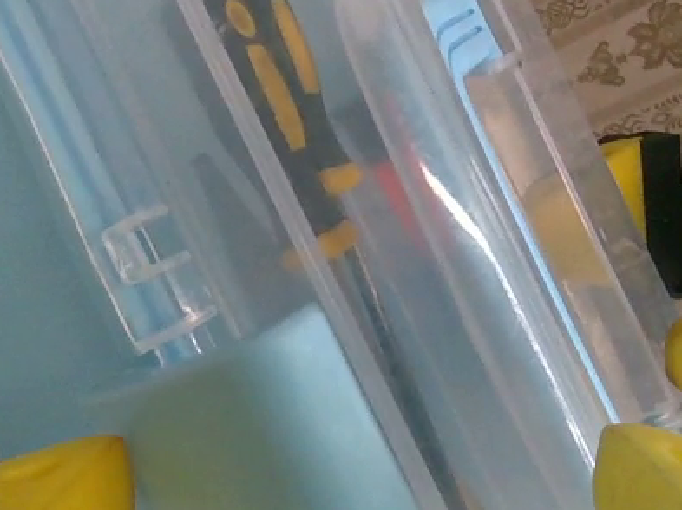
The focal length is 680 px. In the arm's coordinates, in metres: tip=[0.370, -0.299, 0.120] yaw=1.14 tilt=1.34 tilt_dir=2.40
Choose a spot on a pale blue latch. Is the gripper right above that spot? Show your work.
Pale blue latch: at (276, 493)
Spot straight below the gripper: (364, 463)
Offset right in the picture ≈ -0.005 m
Offset up in the picture ≈ -0.003 m
Picture right, in the arm's axes = (cos(yaw), sin(yaw)) = (cos(1.14), sin(1.14)) = (0.418, 0.909)
Picture up, in the arm's axes = (-sin(yaw), cos(yaw)) = (-0.909, 0.418)
Move = offset right × picture right + offset up × picture up = -0.005 × (0.418, 0.909) + (-0.003) × (-0.909, 0.418) = (0.001, -0.006) m
Goal = tip + move = (0.370, -0.299) + (0.001, -0.006) = (0.371, -0.305) m
Length of the move = √(0.001² + (-0.006)²) = 0.006 m
Lined up (within 0.02 m)? 0.006 < 0.02, so yes
